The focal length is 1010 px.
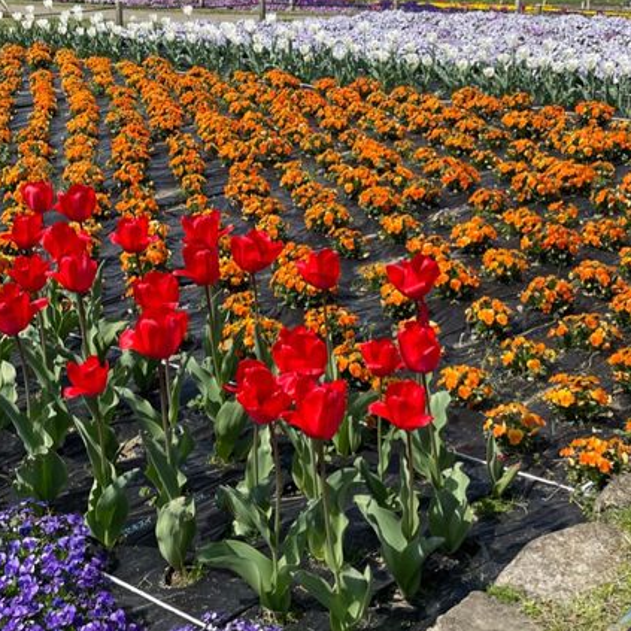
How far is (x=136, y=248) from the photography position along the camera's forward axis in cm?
405

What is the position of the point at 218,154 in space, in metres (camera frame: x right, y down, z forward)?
(-0.91, -1.51, 9.50)

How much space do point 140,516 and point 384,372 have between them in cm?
144

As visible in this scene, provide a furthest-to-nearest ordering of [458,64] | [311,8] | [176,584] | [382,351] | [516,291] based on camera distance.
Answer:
[311,8]
[458,64]
[516,291]
[176,584]
[382,351]

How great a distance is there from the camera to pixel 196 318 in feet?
19.8

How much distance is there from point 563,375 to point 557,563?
5.15 feet

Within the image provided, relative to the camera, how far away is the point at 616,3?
104 feet

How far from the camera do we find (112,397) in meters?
4.25

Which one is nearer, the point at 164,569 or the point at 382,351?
the point at 382,351

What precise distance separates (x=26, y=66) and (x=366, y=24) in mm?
5541

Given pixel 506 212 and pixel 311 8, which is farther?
pixel 311 8

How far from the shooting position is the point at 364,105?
10.8 metres

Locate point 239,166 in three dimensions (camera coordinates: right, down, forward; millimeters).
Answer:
(-647, -1265, 8619)

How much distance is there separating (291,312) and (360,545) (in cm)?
249

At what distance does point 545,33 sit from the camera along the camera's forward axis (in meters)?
14.7

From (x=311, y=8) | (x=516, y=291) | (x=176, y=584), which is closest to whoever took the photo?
(x=176, y=584)

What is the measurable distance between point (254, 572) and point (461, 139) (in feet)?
21.9

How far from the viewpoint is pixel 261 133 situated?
971cm

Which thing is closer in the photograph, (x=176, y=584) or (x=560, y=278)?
(x=176, y=584)

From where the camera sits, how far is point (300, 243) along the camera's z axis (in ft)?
23.9

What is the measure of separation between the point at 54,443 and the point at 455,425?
5.96ft

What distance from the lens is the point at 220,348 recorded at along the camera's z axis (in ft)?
15.4

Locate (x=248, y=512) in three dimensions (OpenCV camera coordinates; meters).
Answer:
(-0.23, 0.66, 3.40)
